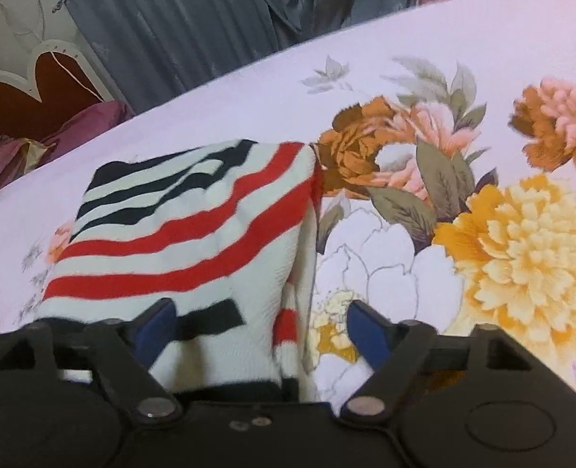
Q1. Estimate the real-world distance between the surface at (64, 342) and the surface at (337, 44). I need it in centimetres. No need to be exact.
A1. The distance is about 41 cm.

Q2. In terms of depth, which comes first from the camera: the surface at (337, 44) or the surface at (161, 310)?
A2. Looks like the surface at (161, 310).

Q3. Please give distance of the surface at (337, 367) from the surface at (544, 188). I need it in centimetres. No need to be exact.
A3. 16 cm or so.

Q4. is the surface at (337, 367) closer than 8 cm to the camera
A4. Nope

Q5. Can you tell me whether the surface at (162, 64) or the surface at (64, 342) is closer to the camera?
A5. The surface at (64, 342) is nearer the lens.

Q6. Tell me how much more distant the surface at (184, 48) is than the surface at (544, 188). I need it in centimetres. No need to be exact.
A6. Depth difference is 111 cm.

